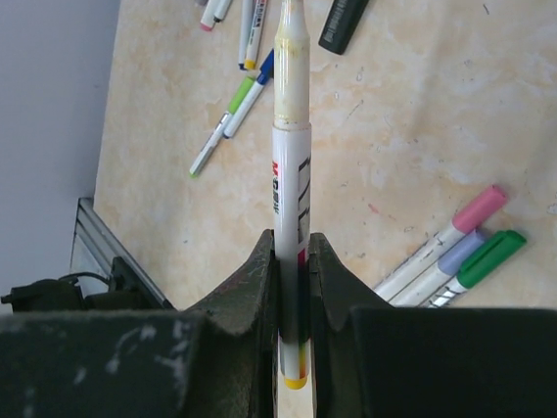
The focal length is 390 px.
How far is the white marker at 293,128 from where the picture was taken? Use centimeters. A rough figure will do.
9cm

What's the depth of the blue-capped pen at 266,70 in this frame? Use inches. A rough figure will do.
13in

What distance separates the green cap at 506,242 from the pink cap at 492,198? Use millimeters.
24mm

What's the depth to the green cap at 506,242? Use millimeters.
202mm

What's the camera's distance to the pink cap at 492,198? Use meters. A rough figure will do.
0.21m

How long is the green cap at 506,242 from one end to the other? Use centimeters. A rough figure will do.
4cm

